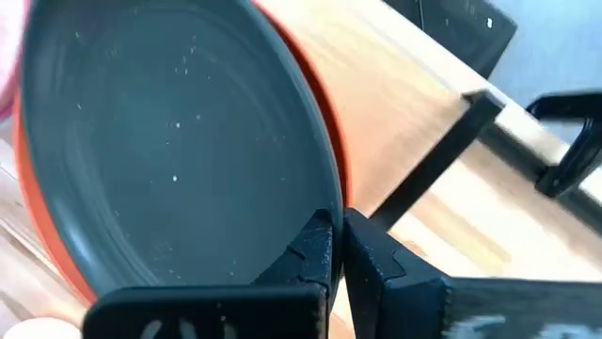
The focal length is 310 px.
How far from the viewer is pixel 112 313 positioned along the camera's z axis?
0.036 meters

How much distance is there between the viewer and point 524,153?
0.900 feet

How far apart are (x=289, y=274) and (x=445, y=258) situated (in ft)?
0.989

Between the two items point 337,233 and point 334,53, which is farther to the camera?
point 334,53

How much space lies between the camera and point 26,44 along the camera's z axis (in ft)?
0.515

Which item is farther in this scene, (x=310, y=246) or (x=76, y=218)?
(x=76, y=218)

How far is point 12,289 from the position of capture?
1.517 ft

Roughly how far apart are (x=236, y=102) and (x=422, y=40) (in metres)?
0.221

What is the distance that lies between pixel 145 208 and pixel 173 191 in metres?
0.025

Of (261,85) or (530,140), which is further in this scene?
(530,140)

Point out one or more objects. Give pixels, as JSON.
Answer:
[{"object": "orange plate", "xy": [321, 92]}]

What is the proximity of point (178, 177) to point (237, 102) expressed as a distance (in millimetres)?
55

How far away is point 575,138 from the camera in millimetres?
260

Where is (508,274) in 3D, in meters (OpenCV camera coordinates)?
(0.202, 0.105, 0.304)

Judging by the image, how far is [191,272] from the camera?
0.163 meters

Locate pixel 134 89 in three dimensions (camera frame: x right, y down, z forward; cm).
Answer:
(-8.8, -4.1, 15.4)

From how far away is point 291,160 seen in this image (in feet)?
0.401

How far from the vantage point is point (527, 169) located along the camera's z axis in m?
0.278
